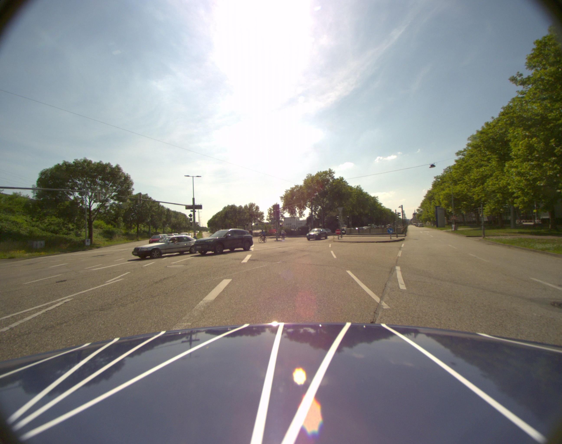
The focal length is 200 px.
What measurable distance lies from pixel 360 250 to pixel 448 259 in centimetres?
495

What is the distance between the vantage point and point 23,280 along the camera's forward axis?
26.3ft

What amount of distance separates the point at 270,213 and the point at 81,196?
34.0 meters

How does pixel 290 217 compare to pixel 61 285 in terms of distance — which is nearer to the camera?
pixel 61 285

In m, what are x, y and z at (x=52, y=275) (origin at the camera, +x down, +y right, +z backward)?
(2.29, -10.25, -8.80)

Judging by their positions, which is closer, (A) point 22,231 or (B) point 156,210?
(A) point 22,231

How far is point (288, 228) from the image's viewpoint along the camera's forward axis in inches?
2049

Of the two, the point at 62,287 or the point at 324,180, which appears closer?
the point at 62,287

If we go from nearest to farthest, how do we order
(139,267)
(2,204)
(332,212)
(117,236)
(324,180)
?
1. (139,267)
2. (2,204)
3. (117,236)
4. (324,180)
5. (332,212)

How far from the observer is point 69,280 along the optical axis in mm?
7303

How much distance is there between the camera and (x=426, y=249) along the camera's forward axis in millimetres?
14324

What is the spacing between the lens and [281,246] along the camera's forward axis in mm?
19618

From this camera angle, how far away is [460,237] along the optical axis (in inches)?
990

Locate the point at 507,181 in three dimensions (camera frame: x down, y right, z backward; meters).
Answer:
(-3.75, 19.90, -17.42)

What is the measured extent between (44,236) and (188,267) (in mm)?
32863

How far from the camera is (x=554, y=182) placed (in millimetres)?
12973

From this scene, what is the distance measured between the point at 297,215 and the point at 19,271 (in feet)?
147

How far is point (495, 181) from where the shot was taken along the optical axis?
25748mm

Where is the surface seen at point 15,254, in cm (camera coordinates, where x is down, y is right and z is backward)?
(269, -2402, -1780)

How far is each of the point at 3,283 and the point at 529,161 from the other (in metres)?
29.5

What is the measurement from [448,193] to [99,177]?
203ft

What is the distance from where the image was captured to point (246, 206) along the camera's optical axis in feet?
188

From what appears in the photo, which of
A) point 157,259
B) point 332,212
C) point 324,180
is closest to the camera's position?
point 157,259
